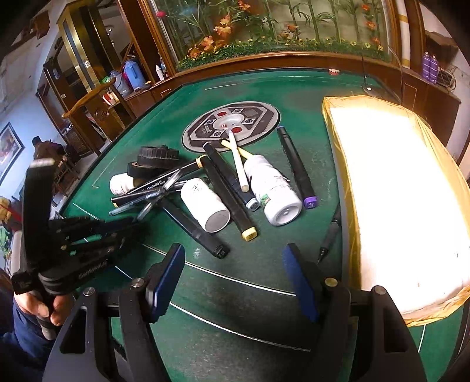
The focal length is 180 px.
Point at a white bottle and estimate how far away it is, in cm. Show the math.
Position in the image: (279, 200)
Edge pixels: (256, 198), (285, 179)
Size in pixels = sqrt((285 - 256)^2 + (198 - 179)^2) = 35 px
Real size: about 3.3 cm
Depth = focal length * real size / size in pixels = 180 * 3.3 / 35 = 17.0 cm
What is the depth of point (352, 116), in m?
0.221
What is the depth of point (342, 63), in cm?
76.9
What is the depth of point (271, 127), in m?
0.282
